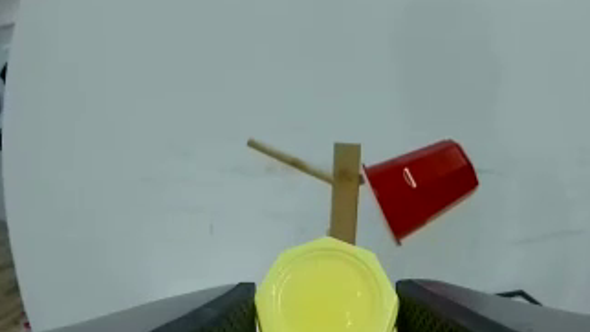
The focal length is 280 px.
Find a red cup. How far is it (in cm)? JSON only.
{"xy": [416, 184], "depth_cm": 19.1}
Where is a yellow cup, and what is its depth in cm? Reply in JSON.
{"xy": [327, 305], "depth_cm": 8.4}
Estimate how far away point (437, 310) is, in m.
0.065
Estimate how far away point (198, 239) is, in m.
0.466
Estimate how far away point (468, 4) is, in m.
0.491
